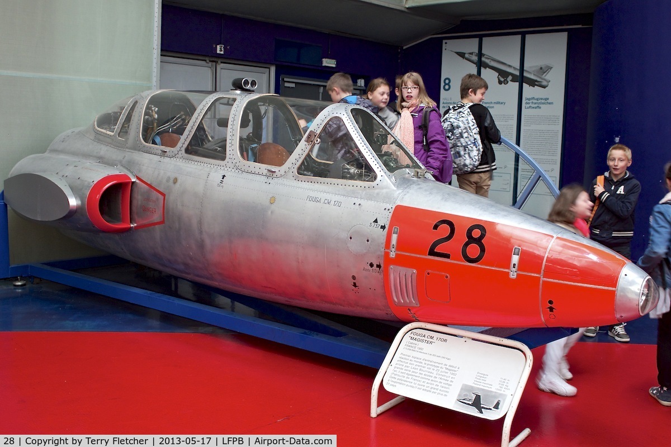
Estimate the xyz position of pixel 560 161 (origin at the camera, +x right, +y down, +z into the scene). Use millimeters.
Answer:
(3666, -1016, 10453)

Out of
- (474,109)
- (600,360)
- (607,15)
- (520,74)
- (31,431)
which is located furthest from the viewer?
(520,74)

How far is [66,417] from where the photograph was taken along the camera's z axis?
3.92 metres

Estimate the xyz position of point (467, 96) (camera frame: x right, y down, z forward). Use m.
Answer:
(1.32, -1.26, 6.41)

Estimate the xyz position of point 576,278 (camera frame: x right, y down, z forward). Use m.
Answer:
(1.40, 0.32, 3.72)

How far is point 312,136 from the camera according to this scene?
4.84m

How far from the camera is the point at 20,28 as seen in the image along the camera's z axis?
23.3ft

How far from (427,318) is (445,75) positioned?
8154mm

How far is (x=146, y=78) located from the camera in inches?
322

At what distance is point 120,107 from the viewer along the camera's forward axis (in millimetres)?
6797

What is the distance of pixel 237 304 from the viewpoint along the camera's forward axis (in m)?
6.79

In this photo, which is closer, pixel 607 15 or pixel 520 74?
pixel 607 15

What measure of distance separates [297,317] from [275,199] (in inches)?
43.2

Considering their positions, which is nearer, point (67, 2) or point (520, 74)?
point (67, 2)

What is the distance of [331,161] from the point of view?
4.79m

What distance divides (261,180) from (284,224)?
1.57 feet

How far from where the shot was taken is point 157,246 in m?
5.73

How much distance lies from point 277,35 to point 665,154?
6.43 metres

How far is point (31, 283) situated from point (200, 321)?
2.66 meters

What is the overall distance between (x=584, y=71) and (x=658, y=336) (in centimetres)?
669

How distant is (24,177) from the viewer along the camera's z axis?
6273 millimetres

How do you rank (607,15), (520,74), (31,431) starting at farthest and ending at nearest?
(520,74)
(607,15)
(31,431)

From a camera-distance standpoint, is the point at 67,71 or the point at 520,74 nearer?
the point at 67,71
